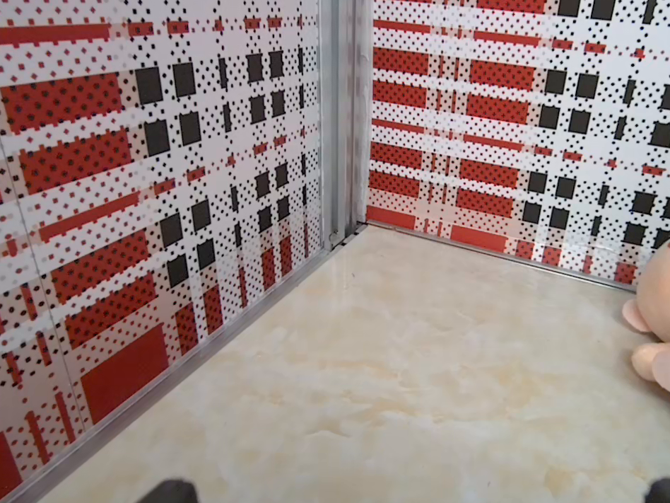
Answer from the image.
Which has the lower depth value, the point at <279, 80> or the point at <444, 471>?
the point at <444, 471>
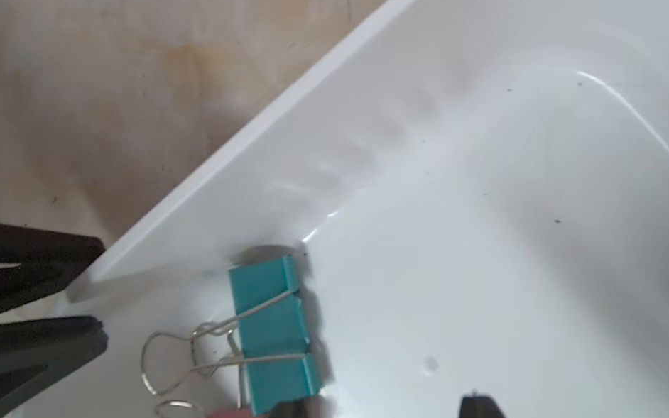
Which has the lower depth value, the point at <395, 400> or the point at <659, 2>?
the point at <659, 2>
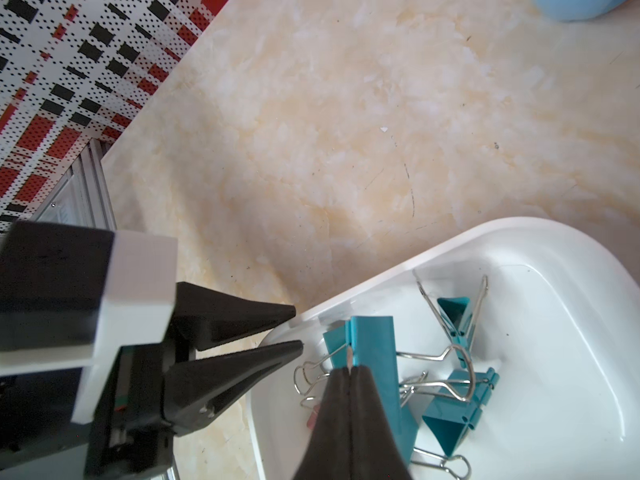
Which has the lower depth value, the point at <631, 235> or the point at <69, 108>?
the point at <631, 235>
